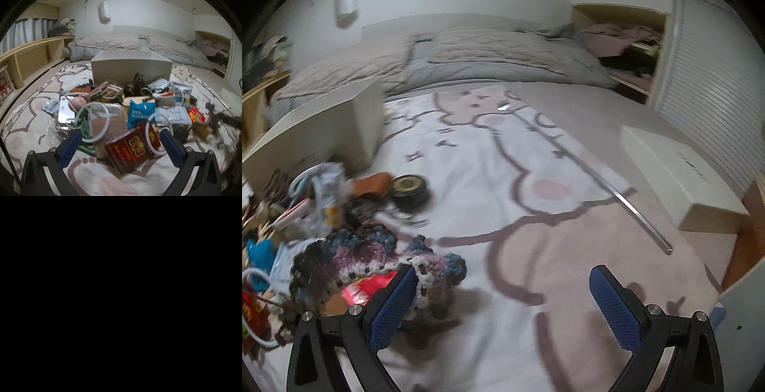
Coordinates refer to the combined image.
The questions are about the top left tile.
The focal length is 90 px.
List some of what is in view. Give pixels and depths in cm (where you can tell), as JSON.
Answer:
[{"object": "white ring", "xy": [96, 120]}, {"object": "patterned mat", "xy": [37, 128]}, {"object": "red carton", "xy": [133, 149], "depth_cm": 12.8}, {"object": "blue packet", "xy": [140, 113], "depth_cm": 19.8}, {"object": "open white box", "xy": [131, 68], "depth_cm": 30.2}]

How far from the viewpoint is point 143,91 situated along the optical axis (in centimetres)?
26.0

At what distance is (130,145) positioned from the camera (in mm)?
129

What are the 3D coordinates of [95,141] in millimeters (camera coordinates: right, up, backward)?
(-44, -68, -149)

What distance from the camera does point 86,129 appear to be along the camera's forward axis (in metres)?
0.167

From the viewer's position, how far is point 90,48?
2.475ft

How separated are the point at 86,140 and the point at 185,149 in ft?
0.494

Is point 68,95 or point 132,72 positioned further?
point 132,72

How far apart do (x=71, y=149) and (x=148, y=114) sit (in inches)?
6.63

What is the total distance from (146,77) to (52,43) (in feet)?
3.863

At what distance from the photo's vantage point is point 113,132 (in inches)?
6.07

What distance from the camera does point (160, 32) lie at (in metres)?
0.966

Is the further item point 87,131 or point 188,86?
point 188,86

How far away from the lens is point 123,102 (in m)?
0.244

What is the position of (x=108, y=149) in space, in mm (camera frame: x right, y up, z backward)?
(-17, -65, -120)

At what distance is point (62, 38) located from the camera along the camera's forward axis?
700mm

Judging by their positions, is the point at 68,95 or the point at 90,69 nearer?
the point at 68,95

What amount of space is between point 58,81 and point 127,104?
388 millimetres
